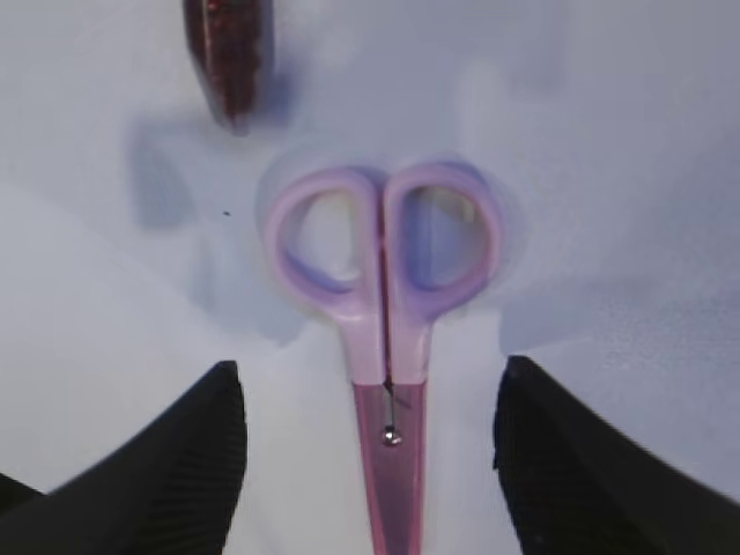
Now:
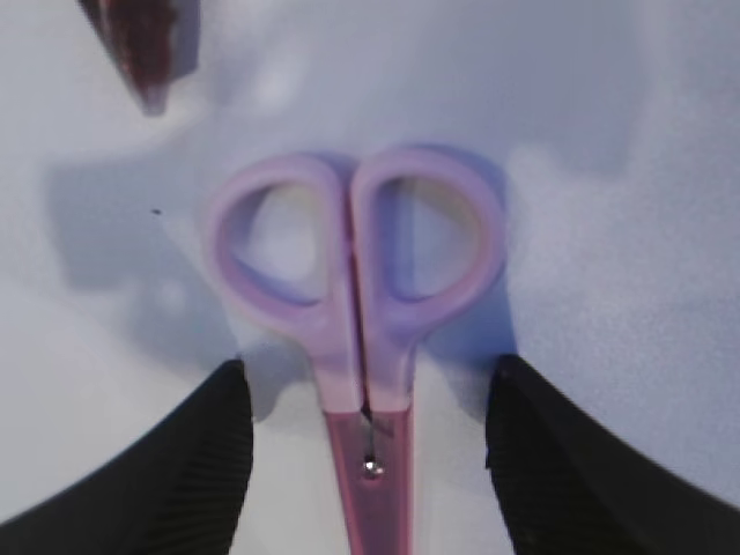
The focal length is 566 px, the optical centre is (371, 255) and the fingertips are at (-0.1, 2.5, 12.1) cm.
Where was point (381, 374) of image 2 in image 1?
[402, 351]
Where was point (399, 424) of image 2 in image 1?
[416, 397]
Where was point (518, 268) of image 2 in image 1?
[517, 266]
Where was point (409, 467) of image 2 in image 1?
[423, 437]
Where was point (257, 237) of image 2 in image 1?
[306, 235]
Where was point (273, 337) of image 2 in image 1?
[313, 319]
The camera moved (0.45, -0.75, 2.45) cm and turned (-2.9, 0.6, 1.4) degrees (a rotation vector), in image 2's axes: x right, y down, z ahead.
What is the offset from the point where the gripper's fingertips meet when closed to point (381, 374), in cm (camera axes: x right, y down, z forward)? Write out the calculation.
Match in image 1: (402, 351)
Lens distortion: small
With the camera's turn undone = (402, 351) rotated by (2.9, -0.6, -1.4) degrees = (398, 321)
Parallax in y = 321 - 374 = -53 px
Pixels from centre = 321 - 255 = 66 px
Depth = (focal length * move down - pixels from centre * move ahead) / parallax = (566 * (-0.75) - 66 * 2.45) / (-53) = (-424.5 - 161.7) / (-53) = -586.2 / (-53) = 11.1 cm
Right of the camera = (x - centre x) * depth / focal length = (381 - 371) * 11.1 / 566 = 0.2 cm
Down from the camera = (y - centre y) * depth / focal length = (374 - 255) * 11.1 / 566 = 2.3 cm
Offset = (right, down, depth) - fingertips = (0.2, 2.3, 11.1) - (-0.1, 2.5, 12.1) = (0.3, -0.2, -1.0) cm
Between the fingers? yes
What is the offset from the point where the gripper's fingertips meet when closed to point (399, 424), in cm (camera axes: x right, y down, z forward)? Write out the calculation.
Match in image 1: (416, 397)
Lens distortion: small
With the camera's turn undone = (416, 397) rotated by (2.9, -0.6, -1.4) degrees = (413, 366)
Parallax in y = 366 - 424 = -58 px
Pixels from centre = 366 - 255 = 111 px
Depth = (focal length * move down - pixels from centre * move ahead) / parallax = (566 * (-0.75) - 111 * 2.45) / (-58) = (-424.5 - 271.95) / (-58) = -696.45 / (-58) = 12.0 cm
Right of the camera = (x - centre x) * depth / focal length = (399 - 371) * 12.0 / 566 = 0.6 cm
Down from the camera = (y - centre y) * depth / focal length = (424 - 255) * 12.0 / 566 = 3.6 cm
Offset = (right, down, depth) - fingertips = (0.6, 3.6, 12.0) - (-0.1, 2.5, 12.1) = (0.7, 1.1, -0.1) cm
Between the fingers? yes
